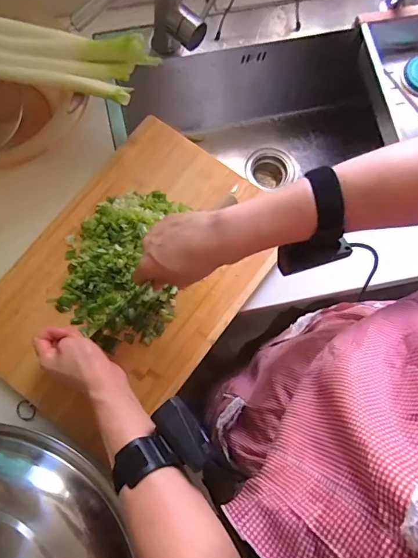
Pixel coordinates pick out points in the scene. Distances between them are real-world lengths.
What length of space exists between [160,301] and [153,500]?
0.273 metres

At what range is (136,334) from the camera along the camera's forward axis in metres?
0.531

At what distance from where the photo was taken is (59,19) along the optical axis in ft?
2.227

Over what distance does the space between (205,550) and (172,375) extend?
248 mm

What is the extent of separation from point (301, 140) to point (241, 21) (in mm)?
301

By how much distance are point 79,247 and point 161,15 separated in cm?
40.7

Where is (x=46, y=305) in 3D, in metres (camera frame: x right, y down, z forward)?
(-0.242, 0.041, 0.518)

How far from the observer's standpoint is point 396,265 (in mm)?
649

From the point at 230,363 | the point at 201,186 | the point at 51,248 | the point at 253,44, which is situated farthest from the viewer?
the point at 230,363

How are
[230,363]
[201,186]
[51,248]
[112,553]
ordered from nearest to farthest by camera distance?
[112,553]
[51,248]
[201,186]
[230,363]

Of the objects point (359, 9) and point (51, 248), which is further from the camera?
point (359, 9)

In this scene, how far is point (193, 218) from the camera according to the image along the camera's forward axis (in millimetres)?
415

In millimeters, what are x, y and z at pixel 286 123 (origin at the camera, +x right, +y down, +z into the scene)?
(163, -350, 931)

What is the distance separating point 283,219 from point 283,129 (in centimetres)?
63.4

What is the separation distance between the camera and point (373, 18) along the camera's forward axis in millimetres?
762

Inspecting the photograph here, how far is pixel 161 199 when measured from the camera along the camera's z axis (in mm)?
585

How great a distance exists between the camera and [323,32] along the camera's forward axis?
0.776m

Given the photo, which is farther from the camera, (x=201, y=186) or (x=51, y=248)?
(x=201, y=186)

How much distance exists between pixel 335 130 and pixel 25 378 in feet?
2.760

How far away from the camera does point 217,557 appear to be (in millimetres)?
288

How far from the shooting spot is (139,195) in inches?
22.47

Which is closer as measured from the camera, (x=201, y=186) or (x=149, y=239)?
(x=149, y=239)

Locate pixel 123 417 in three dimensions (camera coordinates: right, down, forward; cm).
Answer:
(-9.5, 15.0, 38.3)
